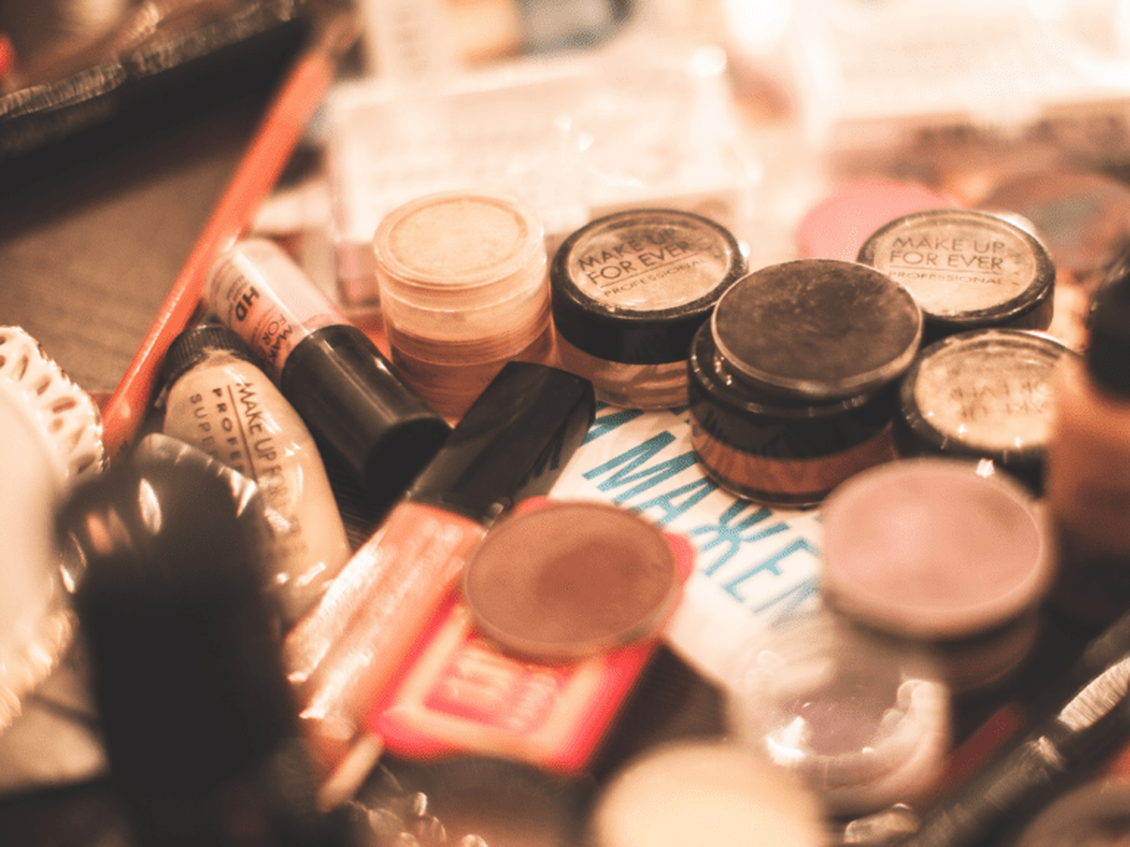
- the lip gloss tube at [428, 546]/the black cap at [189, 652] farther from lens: The lip gloss tube
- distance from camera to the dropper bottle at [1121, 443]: 27.7 cm
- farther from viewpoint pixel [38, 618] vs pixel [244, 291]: Pixel [244, 291]
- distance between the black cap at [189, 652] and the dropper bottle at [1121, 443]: 14.0 cm
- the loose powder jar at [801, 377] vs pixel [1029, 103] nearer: The loose powder jar at [801, 377]
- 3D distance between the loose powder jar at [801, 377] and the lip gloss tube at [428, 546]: 7.1 cm
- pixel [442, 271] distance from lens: 34.7 cm
